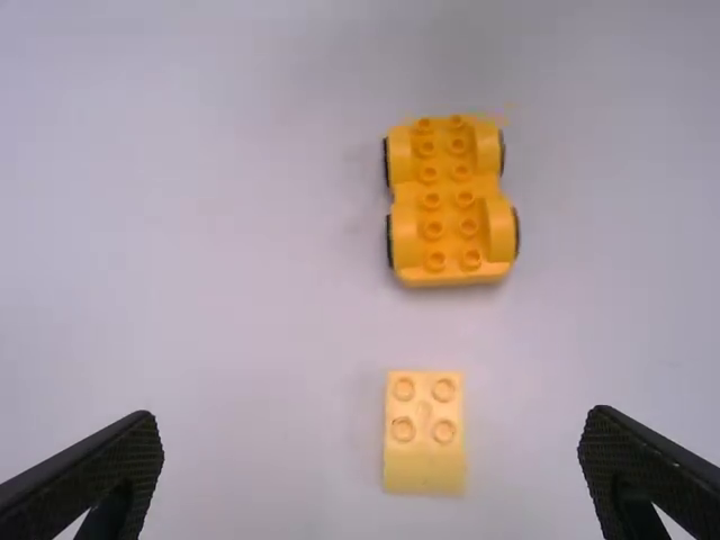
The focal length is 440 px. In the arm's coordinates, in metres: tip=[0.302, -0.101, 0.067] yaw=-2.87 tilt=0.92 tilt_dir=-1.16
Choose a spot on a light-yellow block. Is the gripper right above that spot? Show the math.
Light-yellow block: at (424, 432)
Where the gripper would land: (410, 455)
Gap right in the image ≈ 0.007 m
Gap up in the image ≈ 0.009 m
Image right, in the arm's axes = (cos(yaw), sin(yaw)) = (cos(-2.87), sin(-2.87)) = (-0.963, -0.268)
Image up, in the arm's axes = (-sin(yaw), cos(yaw)) = (0.268, -0.963)
Move = gap right * image right + gap up * image up = 0.007 * (-0.963, -0.268) + 0.009 * (0.268, -0.963) = (-0.004, -0.011) m
Goal = tip + move = (0.302, -0.101) + (-0.004, -0.011) = (0.298, -0.112) m
Length of the move = sqrt((-0.004)^2 + (-0.011)^2) = 0.012 m
Lined up (within 0.02 m)? 0.012 < 0.02, so yes
